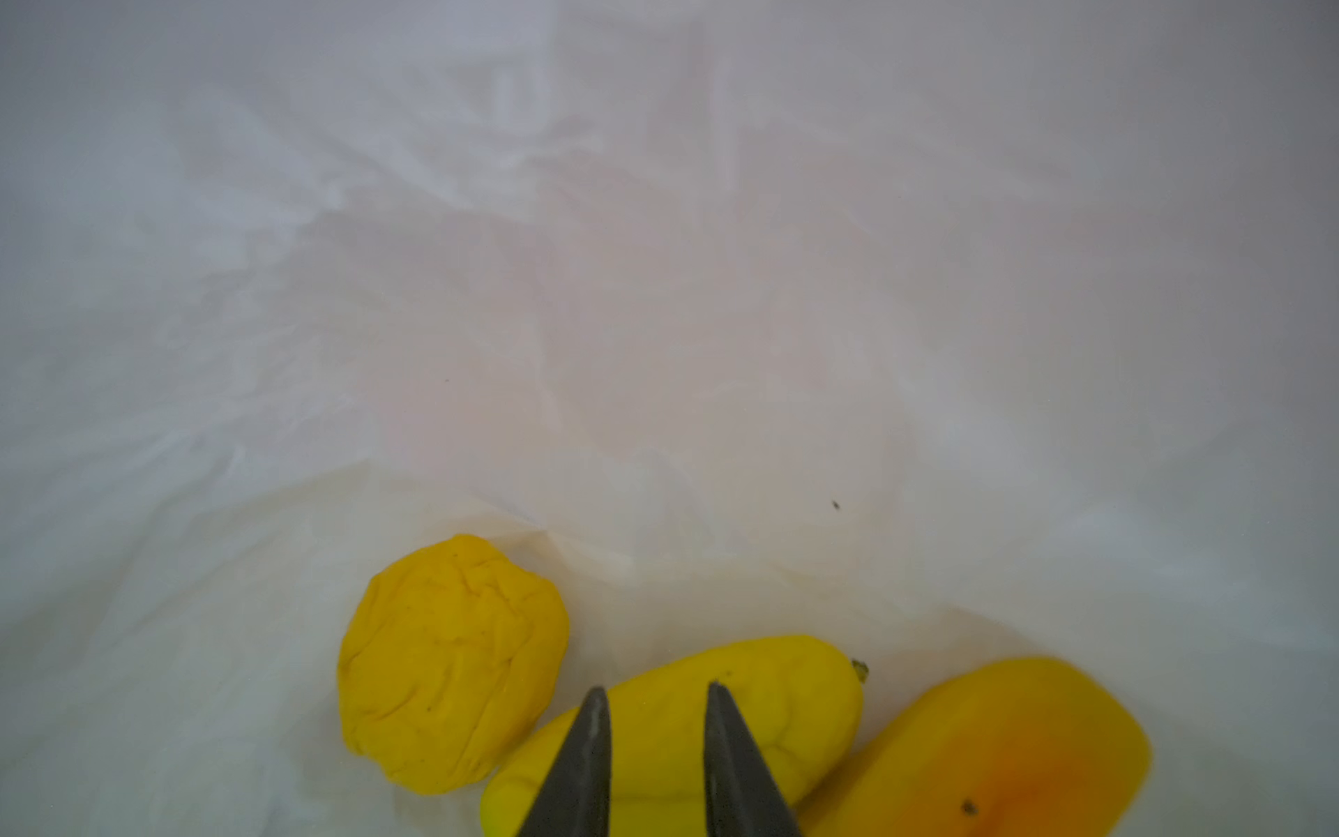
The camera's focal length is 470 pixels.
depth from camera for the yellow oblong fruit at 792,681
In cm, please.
approx. 15.9 centimeters

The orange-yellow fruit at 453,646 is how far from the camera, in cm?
approx. 14.0 centimeters

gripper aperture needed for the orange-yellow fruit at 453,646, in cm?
approx. 6.7 centimeters

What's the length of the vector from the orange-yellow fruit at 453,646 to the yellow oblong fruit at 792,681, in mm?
approx. 110 millimeters

